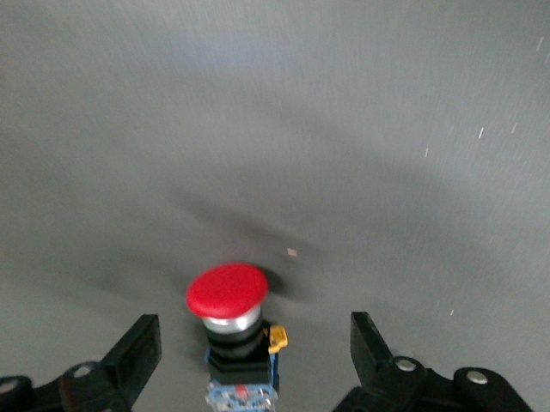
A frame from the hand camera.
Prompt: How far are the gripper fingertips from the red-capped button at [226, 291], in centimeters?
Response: 2.8 centimeters.

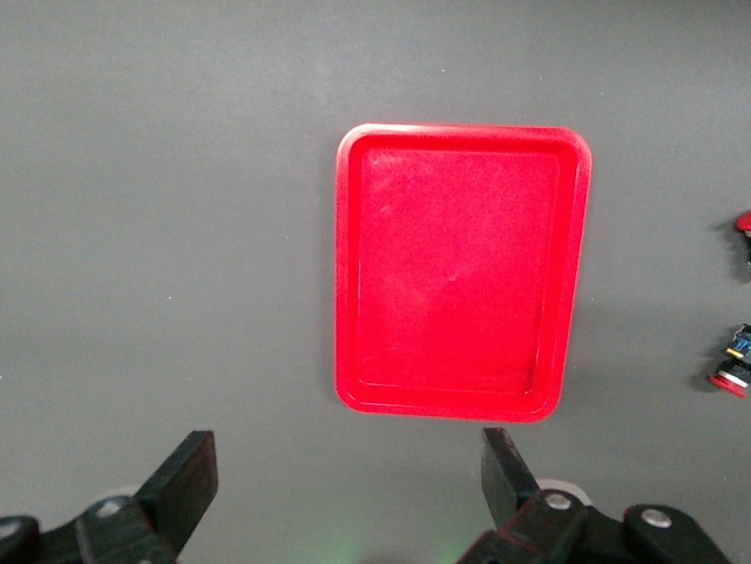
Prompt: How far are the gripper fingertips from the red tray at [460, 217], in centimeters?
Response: 39.0 centimeters.

